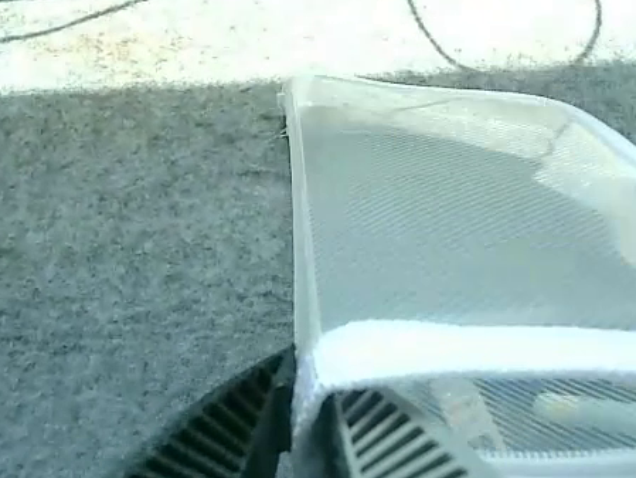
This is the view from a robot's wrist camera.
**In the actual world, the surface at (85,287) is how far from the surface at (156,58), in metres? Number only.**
0.117

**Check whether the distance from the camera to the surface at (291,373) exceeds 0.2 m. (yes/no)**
no

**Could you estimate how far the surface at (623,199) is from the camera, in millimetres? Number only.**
272

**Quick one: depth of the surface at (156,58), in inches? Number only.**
12.1

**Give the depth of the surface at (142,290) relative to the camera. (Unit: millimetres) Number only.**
255

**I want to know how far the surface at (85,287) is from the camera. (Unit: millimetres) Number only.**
256

